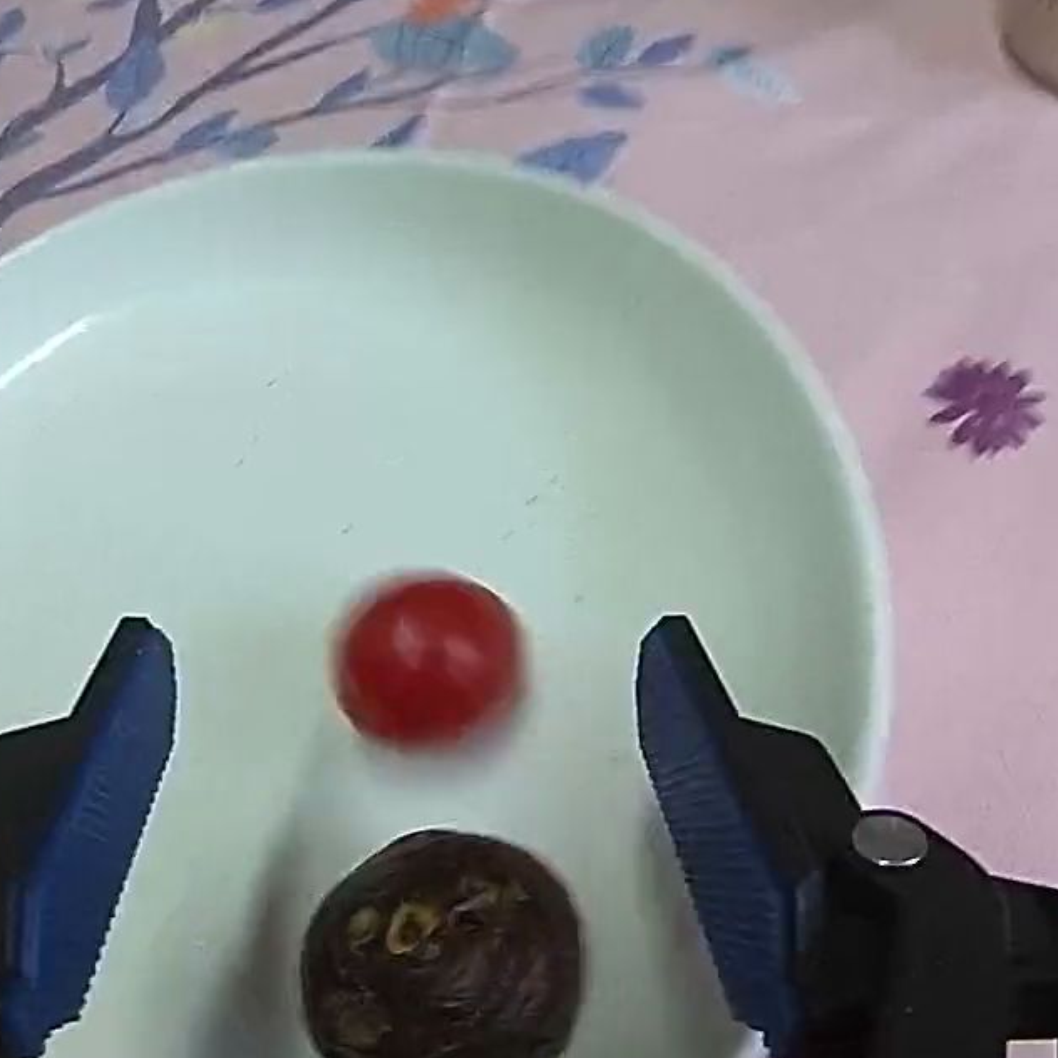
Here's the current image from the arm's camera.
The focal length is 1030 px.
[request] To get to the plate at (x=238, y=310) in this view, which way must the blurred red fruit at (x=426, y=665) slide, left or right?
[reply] Left
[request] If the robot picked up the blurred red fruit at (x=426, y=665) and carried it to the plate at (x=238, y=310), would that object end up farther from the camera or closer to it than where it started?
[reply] Farther
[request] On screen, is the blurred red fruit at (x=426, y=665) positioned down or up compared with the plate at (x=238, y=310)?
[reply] Down
